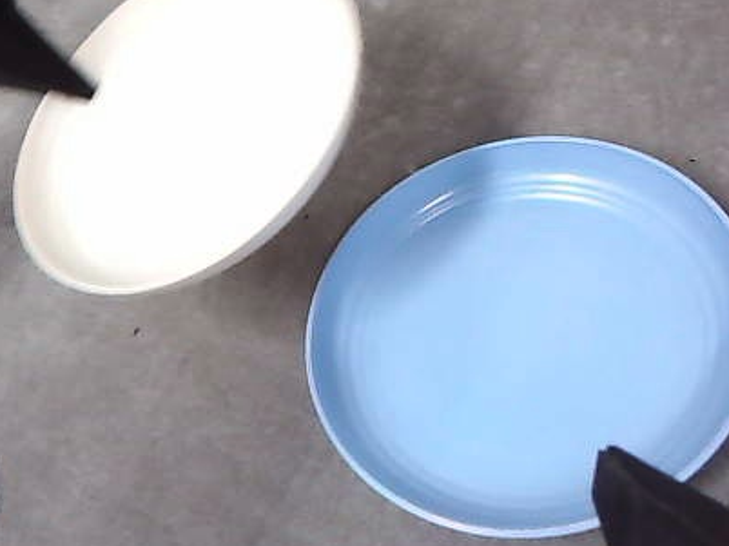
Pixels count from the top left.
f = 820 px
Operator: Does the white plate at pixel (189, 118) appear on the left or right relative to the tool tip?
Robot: Left
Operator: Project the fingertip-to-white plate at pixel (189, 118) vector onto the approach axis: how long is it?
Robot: 12.0 inches
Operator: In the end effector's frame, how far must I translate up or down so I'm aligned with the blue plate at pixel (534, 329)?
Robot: Down: 3.5 inches
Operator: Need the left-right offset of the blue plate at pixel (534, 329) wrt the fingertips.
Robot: Right: 4.4 inches
